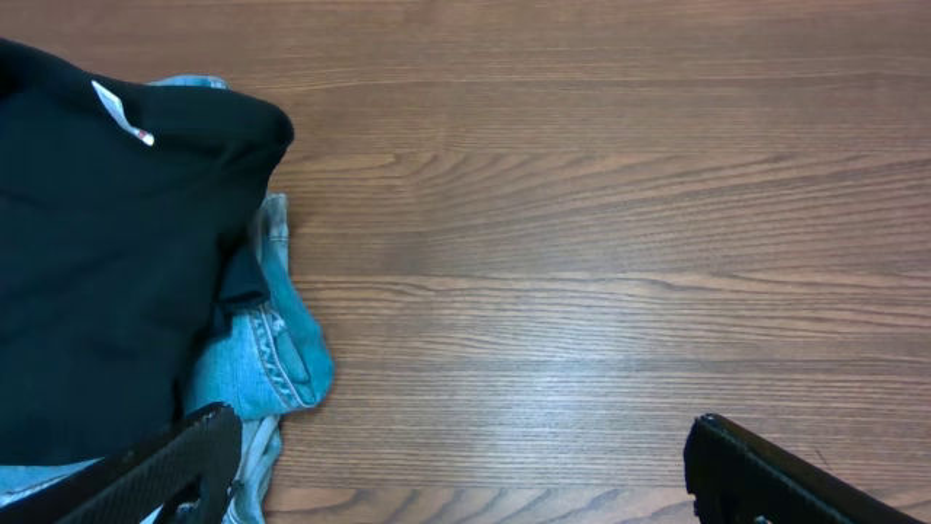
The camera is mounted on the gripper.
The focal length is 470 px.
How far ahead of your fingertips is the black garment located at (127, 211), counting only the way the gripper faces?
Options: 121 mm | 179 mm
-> 179 mm
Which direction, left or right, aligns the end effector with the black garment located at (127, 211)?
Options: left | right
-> left
